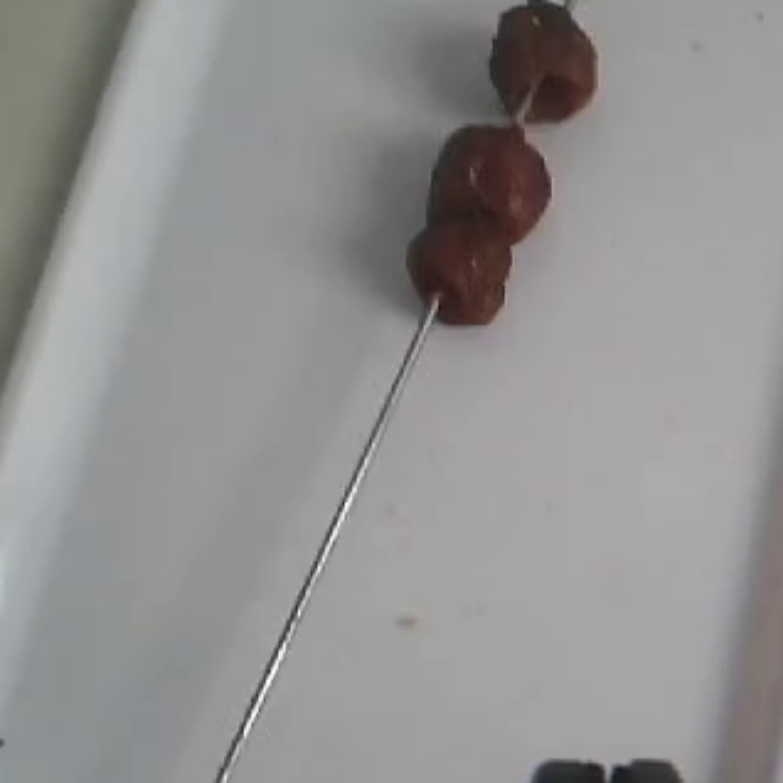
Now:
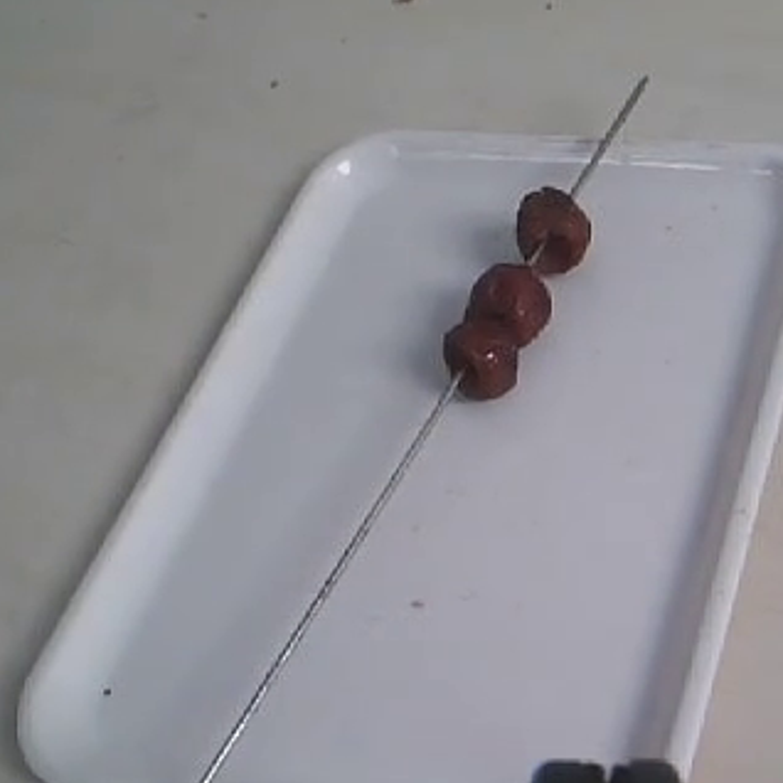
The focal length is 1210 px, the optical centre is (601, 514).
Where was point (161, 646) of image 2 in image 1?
[62, 678]
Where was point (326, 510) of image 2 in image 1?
[265, 481]
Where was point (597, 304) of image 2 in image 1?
[609, 160]
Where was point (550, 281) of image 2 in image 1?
[544, 140]
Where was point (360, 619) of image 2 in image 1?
[334, 644]
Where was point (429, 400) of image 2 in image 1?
[394, 325]
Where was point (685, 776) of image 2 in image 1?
out of view
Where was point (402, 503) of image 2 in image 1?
[370, 474]
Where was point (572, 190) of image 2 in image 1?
out of view
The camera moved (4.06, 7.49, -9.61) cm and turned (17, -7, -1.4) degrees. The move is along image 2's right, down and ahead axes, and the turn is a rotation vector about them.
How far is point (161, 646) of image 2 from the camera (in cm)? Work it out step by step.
In image 1: (62, 678)
Lens distortion: small
Corrected for the turn = (62, 678) rotated by (-17, 7, 1.4) degrees = (186, 1041)
Disparity in y = 1041 - 646 = 395 px
Pixels from centre = 1041 - 514 = 527 px
Depth = (focal length * move down - pixels from centre * move ahead) / disparity = (1210 * 7.49 - 527 * (-9.61)) / 395 = (9062.9 - (-5064.47)) / 395 = 14127.37 / 395 = 35.8 cm
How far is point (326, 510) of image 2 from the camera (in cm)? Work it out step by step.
In image 1: (265, 481)
Lens distortion: small
Corrected for the turn = (265, 481) rotated by (-17, 7, 1.4) degrees = (408, 838)
Disparity in y = 838 - 510 = 328 px
Pixels from centre = 838 - 514 = 324 px
Depth = (focal length * move down - pixels from centre * move ahead) / disparity = (1210 * 7.49 - 324 * (-9.61)) / 328 = (9062.9 - (-3113.64)) / 328 = 12176.54 / 328 = 37.1 cm
